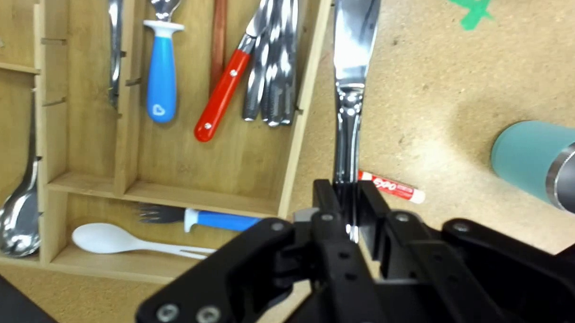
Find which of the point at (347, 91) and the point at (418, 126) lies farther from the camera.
the point at (418, 126)
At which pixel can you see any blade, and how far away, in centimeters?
(355, 41), 15.1 cm
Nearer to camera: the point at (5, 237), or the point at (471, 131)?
the point at (5, 237)
